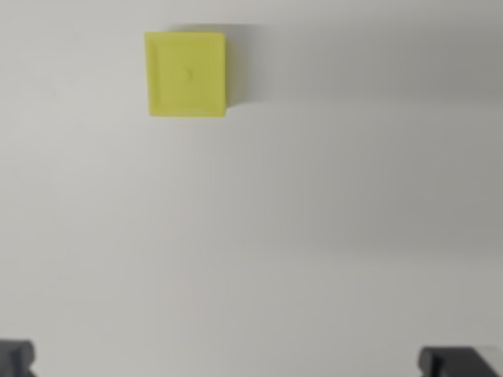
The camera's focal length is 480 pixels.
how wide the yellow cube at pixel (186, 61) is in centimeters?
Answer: 5.3 centimetres
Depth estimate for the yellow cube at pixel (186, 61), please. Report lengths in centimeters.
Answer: 33.0 centimetres
